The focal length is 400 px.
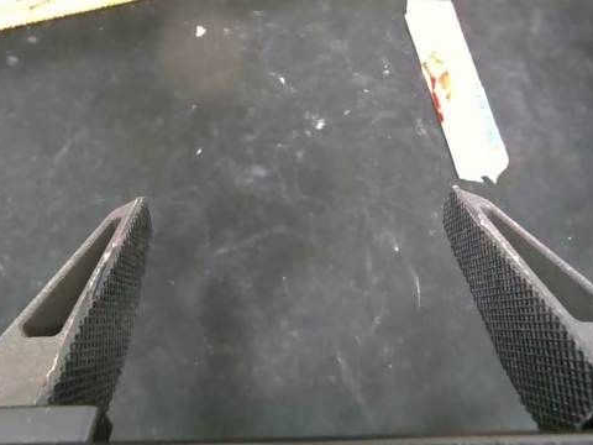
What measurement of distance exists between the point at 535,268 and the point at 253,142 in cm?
16.5

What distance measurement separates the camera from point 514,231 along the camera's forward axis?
0.099 m

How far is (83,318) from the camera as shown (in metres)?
0.079

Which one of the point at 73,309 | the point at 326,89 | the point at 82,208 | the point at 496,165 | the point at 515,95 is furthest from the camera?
the point at 515,95

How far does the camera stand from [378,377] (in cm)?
21.7

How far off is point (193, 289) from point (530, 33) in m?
0.340

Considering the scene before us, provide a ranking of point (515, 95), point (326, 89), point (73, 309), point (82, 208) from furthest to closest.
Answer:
point (515, 95) → point (326, 89) → point (82, 208) → point (73, 309)

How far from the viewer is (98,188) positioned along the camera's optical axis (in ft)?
0.627

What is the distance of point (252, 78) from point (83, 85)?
9.5 centimetres

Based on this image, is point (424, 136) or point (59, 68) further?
point (424, 136)

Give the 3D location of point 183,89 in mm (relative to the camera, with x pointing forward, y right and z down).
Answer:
(221, -64, -75)

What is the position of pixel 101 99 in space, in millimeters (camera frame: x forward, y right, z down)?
(203, -103, -65)

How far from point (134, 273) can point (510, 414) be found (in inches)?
9.18

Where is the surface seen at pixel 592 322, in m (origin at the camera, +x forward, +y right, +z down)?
(0.080, 0.056, 0.019)

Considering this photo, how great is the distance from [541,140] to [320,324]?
228mm

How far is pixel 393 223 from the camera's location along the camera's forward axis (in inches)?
9.68

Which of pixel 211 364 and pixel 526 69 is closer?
pixel 211 364

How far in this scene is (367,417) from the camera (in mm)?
208

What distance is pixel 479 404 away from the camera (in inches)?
9.18

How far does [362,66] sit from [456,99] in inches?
2.84

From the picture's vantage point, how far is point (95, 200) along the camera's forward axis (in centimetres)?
18.9

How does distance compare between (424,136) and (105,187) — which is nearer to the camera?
(105,187)

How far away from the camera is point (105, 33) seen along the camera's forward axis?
213mm
